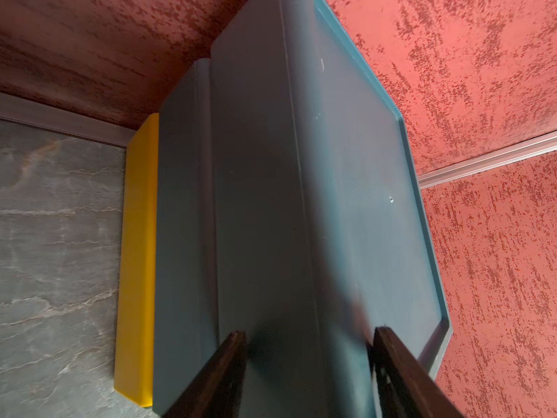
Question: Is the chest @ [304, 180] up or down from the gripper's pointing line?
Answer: up

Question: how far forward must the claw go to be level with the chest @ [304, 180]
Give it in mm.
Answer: 21 mm

